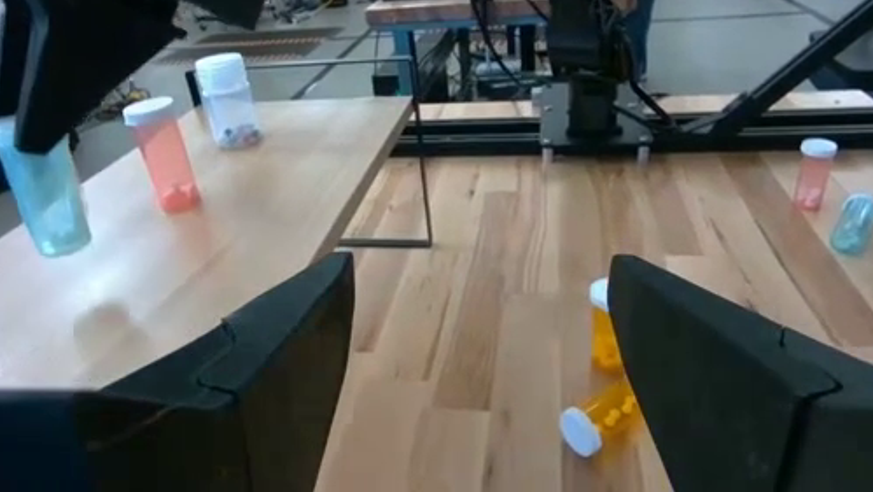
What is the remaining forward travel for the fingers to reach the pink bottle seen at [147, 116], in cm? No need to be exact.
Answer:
21 cm.
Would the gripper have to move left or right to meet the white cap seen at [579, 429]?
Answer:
Right.
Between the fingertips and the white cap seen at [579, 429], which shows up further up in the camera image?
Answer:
The fingertips.
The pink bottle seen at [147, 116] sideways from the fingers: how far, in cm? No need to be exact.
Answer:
17 cm to the left.
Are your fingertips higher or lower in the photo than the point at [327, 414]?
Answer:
Higher.
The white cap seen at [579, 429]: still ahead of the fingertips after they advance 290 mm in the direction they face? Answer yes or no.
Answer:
No.
